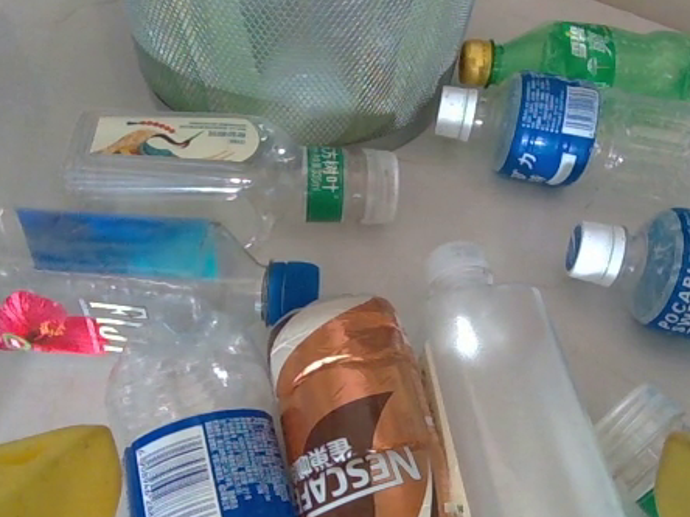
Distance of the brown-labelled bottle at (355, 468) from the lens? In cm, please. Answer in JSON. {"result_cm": 20.9}
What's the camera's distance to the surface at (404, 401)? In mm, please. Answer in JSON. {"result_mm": 224}
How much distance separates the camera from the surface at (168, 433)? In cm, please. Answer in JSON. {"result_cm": 21.4}
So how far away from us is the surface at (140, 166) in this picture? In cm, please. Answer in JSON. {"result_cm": 28.8}
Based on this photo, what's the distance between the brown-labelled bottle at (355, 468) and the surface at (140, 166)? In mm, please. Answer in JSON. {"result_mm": 170}
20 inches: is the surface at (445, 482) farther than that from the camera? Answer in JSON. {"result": false}
